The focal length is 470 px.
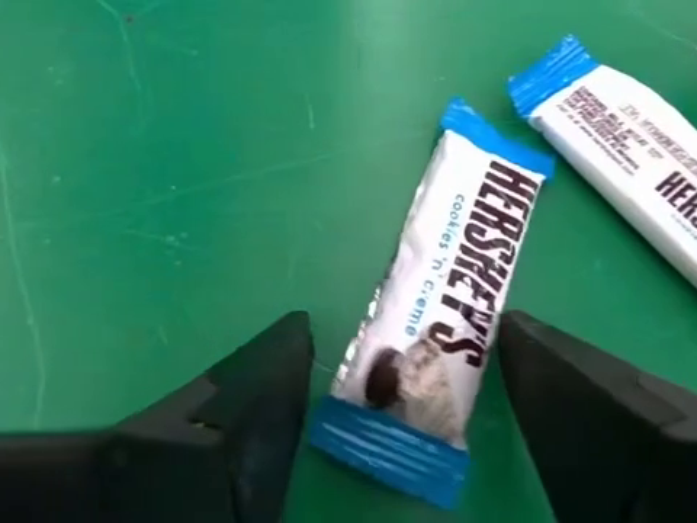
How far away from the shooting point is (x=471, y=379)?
0.100 metres

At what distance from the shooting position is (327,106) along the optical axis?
0.395ft

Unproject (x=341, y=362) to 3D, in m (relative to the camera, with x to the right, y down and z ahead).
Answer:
(-0.001, 0.022, 0.101)

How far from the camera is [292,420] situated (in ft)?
0.302

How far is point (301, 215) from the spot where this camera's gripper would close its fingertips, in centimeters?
3.7

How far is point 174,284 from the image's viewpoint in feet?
0.341

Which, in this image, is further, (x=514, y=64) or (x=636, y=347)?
(x=514, y=64)

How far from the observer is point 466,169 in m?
0.115

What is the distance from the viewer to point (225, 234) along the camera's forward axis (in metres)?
0.108

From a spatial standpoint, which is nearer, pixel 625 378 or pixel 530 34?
pixel 625 378

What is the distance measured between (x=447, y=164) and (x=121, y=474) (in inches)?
3.81

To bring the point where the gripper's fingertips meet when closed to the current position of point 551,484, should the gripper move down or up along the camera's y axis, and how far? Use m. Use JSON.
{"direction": "down", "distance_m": 0.022}

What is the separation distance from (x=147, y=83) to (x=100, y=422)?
0.081 m

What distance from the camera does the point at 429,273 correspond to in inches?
4.16

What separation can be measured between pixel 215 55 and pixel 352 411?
0.314 feet

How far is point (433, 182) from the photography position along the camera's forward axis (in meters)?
0.113

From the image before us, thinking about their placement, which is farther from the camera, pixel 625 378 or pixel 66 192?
pixel 66 192

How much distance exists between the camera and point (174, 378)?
9.8cm

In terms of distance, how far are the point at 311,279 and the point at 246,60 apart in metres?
0.062

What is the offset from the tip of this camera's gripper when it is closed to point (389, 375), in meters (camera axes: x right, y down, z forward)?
(-0.003, 0.006, -0.010)

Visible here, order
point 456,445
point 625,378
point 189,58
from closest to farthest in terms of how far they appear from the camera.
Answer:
point 625,378
point 456,445
point 189,58

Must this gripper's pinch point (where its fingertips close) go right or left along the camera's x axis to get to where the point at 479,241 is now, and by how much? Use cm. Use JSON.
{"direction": "right", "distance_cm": 1.8}

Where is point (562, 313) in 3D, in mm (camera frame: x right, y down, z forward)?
(49, 12, 107)

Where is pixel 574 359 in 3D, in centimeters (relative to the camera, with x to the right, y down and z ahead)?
(3.8, 1.7, 7.9)

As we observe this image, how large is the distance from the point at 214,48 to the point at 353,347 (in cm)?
8.6

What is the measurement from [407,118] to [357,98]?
0.045ft

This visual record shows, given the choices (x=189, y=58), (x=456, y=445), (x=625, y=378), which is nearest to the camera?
(x=625, y=378)
